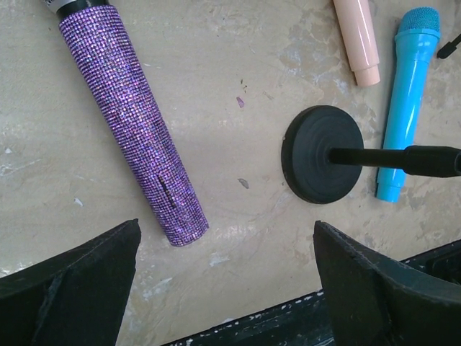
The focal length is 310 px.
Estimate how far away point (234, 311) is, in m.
0.318
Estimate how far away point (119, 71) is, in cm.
21.1
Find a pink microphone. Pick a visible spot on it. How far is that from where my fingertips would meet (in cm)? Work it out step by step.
Where the fingertips would meet: at (226, 226), depth ~ 14.8 cm
Pink microphone: at (358, 39), depth ~ 33.3 cm
Forward = object depth - fingertip depth = 33.3 - 14.8 = 18.5 cm
Right of the fingertips ~ 13.3 cm
Down from the fingertips ~ -17.2 cm
Total distance = sqrt(forward**2 + right**2 + down**2) = sqrt(18.5**2 + 13.3**2 + (-17.2)**2) = 28.5 cm
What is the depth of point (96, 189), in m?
0.248
